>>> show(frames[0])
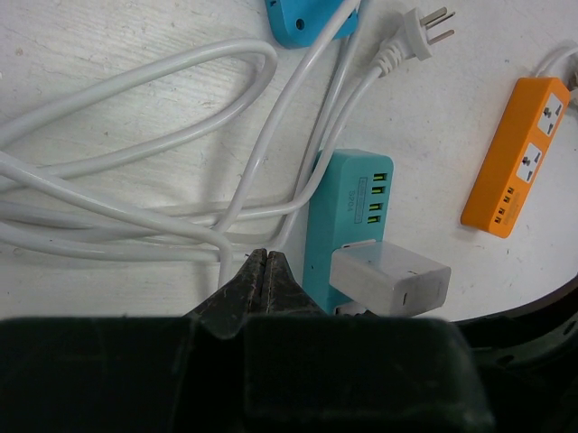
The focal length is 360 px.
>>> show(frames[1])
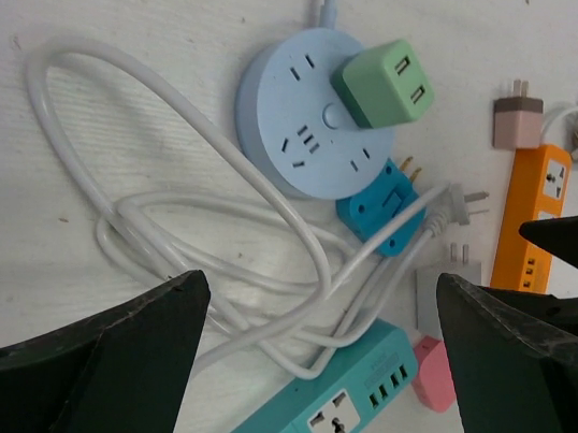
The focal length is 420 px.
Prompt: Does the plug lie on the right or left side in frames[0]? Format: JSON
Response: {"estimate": "right"}

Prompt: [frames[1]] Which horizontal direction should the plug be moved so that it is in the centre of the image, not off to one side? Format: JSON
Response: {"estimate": "left"}

